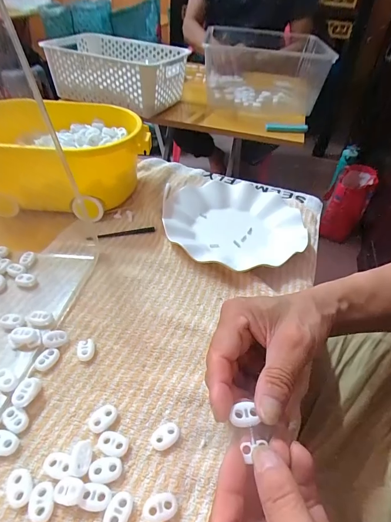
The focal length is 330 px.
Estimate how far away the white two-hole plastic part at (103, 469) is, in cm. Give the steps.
Edges: (88, 470), (122, 470)
Actual span ≈ 2.4 cm
Apparent span = 122 − 88 = 34 px
Distance from the camera = focal length × actual span / apparent span = 330 × 2.4 / 34 = 23.3 cm
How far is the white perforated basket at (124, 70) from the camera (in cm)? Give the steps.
Edges: (39, 46), (185, 72)
Actual span ≈ 36.0 cm
Apparent span = √((185 − 39)² + (72 − 46)²) = 148 px
Distance from the camera = focal length × actual span / apparent span = 330 × 36.0 / 148 = 80.3 cm
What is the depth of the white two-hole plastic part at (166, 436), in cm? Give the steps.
Edges: (153, 448), (177, 425)
Actual span ≈ 2.5 cm
Apparent span = √((177 − 153)² + (448 − 425)²) = 33 px
Distance from the camera = focal length × actual span / apparent span = 330 × 2.5 / 33 = 25.0 cm
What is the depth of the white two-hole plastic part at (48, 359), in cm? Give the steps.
Edges: (57, 349), (36, 370)
Actual span ≈ 2.7 cm
Apparent span = √((57 − 36)² + (370 − 349)²) = 30 px
Distance from the camera = focal length × actual span / apparent span = 330 × 2.7 / 30 = 29.7 cm
